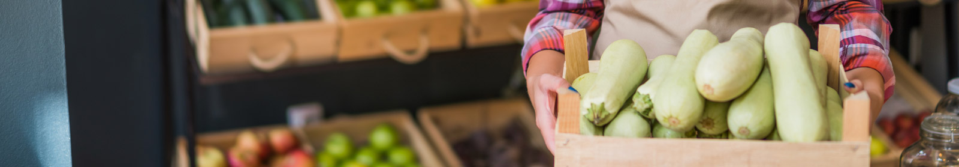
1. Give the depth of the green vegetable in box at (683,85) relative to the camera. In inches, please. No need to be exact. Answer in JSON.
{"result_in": 59}
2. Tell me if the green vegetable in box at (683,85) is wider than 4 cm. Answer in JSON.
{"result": true}
